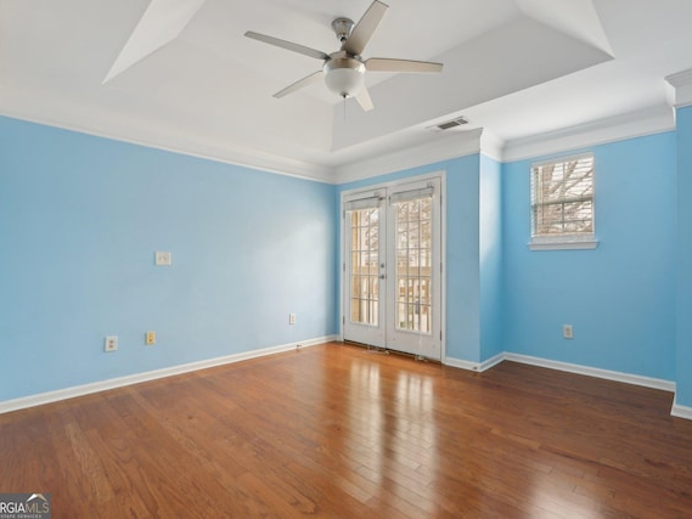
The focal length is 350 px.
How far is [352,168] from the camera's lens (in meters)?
5.02

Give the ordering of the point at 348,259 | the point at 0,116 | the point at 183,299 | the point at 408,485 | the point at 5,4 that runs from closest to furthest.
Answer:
the point at 408,485 < the point at 5,4 < the point at 0,116 < the point at 183,299 < the point at 348,259

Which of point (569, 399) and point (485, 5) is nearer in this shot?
point (485, 5)

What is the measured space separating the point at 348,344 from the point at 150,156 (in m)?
3.28

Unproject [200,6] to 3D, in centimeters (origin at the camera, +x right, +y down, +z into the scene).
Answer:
(-105, -183, 259)

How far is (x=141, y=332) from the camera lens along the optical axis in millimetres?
3501

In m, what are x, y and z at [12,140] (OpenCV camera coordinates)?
(-2.61, -0.94, 2.89)

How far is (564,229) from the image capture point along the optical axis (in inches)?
143

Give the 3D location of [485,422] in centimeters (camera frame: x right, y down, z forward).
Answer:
(103, 120, 253)

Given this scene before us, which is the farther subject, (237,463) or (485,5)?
(485,5)

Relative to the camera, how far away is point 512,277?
4.04m

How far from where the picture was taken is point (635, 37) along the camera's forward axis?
6.99 ft

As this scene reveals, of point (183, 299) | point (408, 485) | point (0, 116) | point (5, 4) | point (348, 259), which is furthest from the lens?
point (348, 259)

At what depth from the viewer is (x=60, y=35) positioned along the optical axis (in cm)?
250

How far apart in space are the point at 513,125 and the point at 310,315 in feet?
11.2

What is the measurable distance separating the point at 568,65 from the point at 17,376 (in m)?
4.82

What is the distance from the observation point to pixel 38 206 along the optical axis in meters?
2.98

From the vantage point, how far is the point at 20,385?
114 inches

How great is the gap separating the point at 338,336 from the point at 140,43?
4000 mm

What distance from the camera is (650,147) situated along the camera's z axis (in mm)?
3109

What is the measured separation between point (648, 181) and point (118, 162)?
4.92m

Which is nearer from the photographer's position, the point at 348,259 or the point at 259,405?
the point at 259,405

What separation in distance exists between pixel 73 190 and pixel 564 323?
486 centimetres
